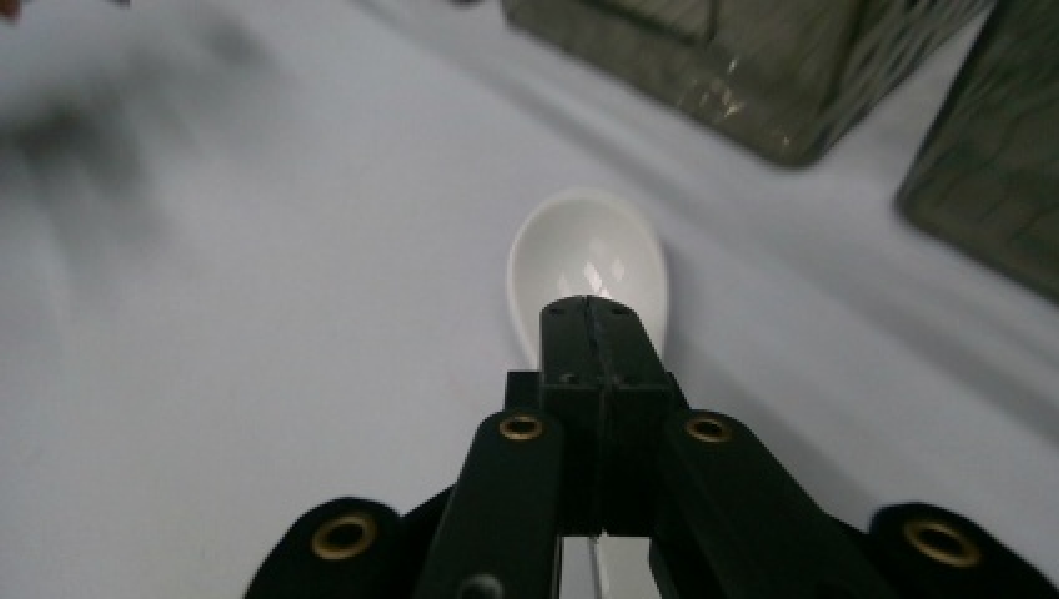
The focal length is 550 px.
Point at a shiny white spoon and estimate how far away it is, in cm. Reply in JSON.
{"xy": [585, 250], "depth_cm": 15.2}
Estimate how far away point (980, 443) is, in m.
0.12
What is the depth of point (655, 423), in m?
0.07
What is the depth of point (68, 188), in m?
0.26
